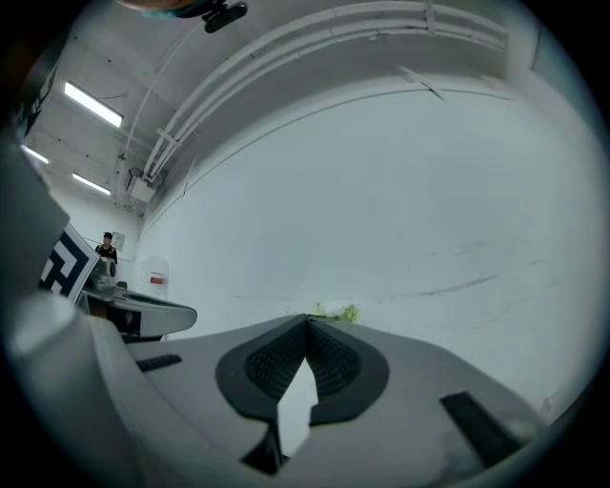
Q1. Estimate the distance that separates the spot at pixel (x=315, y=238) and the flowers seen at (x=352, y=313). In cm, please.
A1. 29.2 centimetres

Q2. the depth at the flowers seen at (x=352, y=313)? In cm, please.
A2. 33.1 centimetres

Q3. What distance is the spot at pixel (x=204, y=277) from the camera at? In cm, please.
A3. 78.2 centimetres

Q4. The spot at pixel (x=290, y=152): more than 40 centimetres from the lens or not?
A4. yep

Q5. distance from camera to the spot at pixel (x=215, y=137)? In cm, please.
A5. 159.1 centimetres

